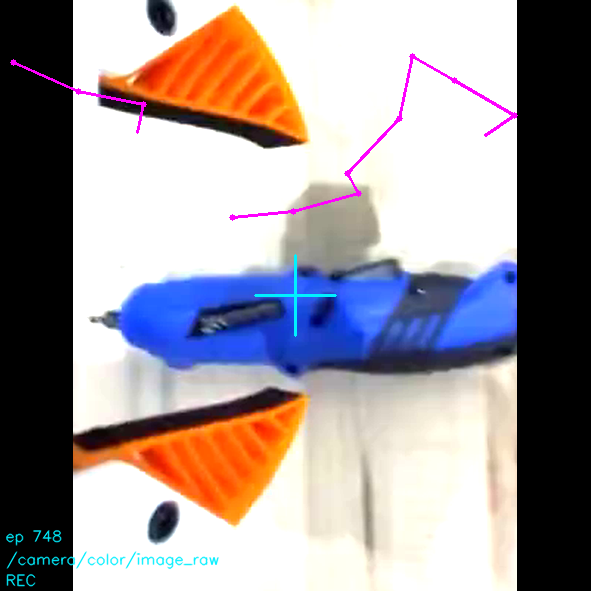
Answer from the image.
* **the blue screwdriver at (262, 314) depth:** 259 mm
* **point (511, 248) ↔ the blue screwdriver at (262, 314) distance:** 130 mm
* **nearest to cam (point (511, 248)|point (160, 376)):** point (511, 248)
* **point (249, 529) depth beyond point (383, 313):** 55 mm
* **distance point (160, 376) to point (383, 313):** 145 mm
